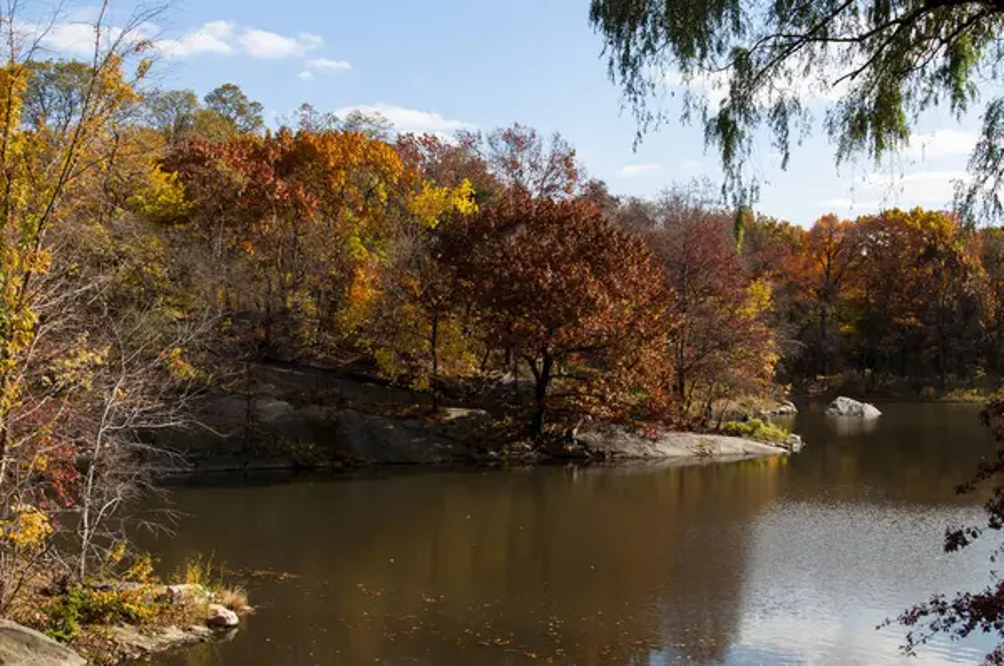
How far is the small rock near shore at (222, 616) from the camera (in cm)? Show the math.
Edge pixels: (205, 620), (239, 620)
Physical span ≈ 38.1 cm
Span in pixels = 239 - 205 = 34 px
Focal length ≈ 910 px
Depth = focal length × physical span / span in pixels = 910 × 38.1 / 34 = 1019.7 cm
